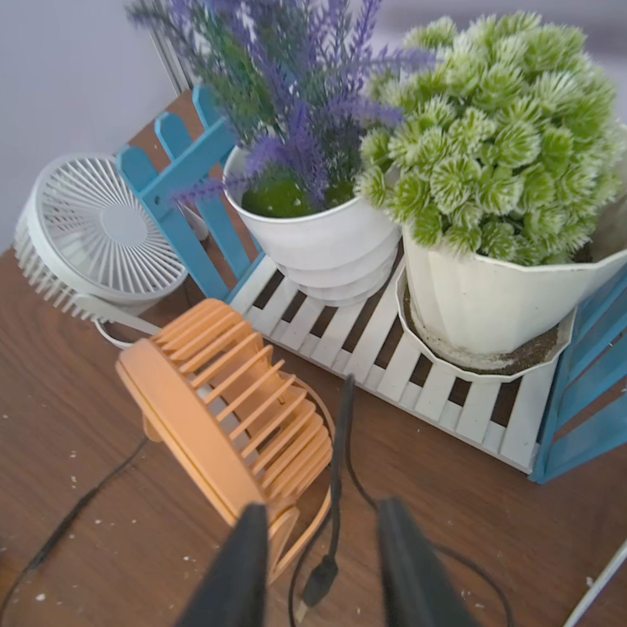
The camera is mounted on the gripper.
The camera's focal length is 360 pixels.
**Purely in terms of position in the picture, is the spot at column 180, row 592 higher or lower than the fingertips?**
lower

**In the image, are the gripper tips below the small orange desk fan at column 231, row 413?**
yes

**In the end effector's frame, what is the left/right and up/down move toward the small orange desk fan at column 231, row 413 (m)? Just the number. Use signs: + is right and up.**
[-0.037, -0.036]

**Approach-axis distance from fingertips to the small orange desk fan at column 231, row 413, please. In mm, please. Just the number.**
80

